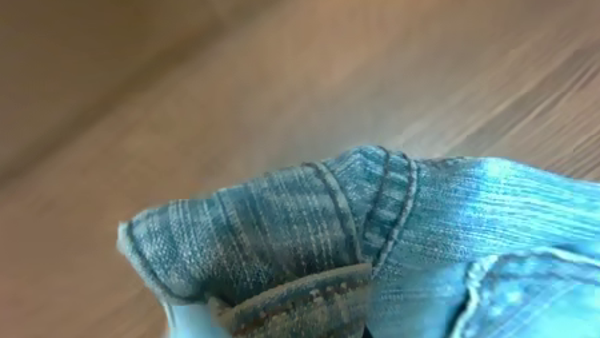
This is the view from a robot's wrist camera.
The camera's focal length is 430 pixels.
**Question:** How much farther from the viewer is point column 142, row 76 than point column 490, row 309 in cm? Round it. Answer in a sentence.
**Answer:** The gap is 7 centimeters.

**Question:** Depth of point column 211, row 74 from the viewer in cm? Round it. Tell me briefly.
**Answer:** About 31 centimeters.

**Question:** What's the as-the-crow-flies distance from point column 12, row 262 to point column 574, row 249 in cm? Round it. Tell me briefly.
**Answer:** About 36 centimeters.

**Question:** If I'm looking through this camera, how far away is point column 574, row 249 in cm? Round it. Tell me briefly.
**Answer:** Roughly 24 centimeters.

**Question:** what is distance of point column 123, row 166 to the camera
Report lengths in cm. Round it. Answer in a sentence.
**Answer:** It's roughly 31 centimeters from the lens.

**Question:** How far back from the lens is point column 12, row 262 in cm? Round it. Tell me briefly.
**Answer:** 31 centimeters, roughly.

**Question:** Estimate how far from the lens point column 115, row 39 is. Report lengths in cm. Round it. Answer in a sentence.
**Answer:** That's 30 centimeters.

